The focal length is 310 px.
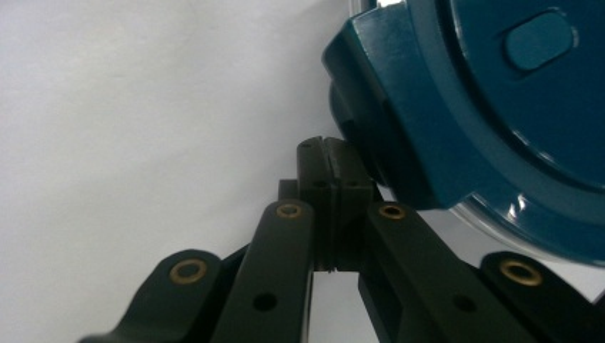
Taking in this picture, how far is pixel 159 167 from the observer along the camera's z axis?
0.12 meters

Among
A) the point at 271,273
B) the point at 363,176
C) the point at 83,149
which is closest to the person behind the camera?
the point at 271,273

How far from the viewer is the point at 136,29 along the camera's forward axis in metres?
0.12

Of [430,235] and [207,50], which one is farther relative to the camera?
[207,50]

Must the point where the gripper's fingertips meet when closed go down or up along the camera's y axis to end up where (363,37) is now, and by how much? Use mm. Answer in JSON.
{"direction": "up", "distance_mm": 31}

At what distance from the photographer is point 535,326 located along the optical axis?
5.0cm

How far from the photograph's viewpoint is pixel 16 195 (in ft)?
0.35

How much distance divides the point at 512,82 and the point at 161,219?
12.8cm

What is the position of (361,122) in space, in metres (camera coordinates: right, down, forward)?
(0.019, -0.016, 0.097)

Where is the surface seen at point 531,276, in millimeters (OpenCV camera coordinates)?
(45, 21, 60)

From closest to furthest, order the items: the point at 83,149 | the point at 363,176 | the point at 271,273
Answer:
the point at 271,273 < the point at 363,176 < the point at 83,149

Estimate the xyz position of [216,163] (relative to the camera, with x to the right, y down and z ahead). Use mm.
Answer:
(-35, -3, 124)

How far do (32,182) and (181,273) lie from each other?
8.9cm

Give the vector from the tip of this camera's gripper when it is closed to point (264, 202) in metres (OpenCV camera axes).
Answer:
(-0.020, 0.017, 0.019)

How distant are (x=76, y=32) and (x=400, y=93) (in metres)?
0.12

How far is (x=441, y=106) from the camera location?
8.9 centimetres

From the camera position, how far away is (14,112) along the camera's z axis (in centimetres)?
11.0

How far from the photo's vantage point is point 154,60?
0.12 meters

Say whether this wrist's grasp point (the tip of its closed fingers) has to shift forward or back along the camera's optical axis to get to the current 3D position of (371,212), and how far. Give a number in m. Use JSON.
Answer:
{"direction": "back", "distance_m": 0.029}

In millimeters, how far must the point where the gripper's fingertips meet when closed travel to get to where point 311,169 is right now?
14

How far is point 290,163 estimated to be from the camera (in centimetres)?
13.0

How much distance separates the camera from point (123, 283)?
0.11 metres

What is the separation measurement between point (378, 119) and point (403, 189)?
2.4cm

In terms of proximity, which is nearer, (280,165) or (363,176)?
(363,176)

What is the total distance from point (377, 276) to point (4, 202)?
0.13m
